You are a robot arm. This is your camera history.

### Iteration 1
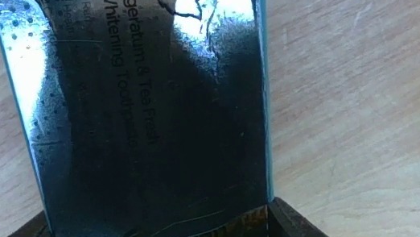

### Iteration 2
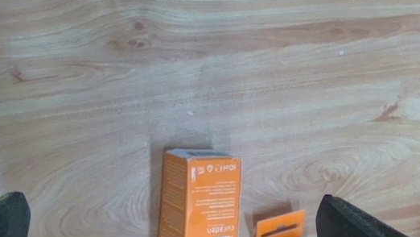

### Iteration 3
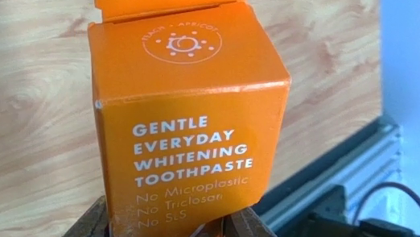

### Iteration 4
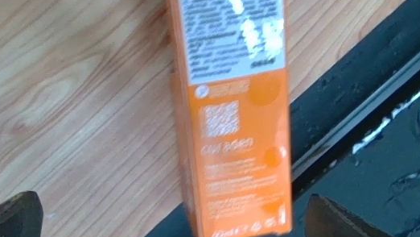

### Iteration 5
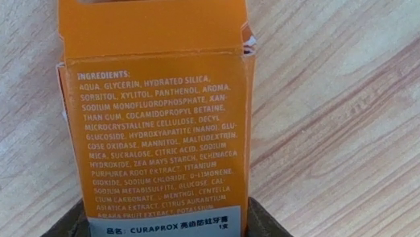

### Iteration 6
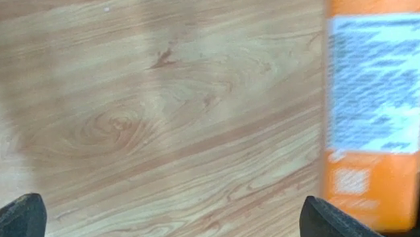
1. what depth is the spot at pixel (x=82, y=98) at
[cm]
38 cm
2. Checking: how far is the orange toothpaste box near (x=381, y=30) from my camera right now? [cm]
19 cm
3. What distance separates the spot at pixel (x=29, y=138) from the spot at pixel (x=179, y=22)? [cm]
16 cm
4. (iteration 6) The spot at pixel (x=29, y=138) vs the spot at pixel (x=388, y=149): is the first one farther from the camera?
Yep
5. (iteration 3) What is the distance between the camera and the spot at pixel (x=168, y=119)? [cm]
10 cm
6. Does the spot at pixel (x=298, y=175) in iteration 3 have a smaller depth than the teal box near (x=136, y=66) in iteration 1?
Nope
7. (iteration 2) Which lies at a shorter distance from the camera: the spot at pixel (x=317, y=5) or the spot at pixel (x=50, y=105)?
The spot at pixel (x=50, y=105)
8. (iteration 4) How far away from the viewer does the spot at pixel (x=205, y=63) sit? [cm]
17 cm
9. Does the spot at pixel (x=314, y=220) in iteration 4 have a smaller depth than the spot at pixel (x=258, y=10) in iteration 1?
Nope
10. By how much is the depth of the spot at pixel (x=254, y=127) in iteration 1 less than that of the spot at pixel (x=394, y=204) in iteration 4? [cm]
16 cm
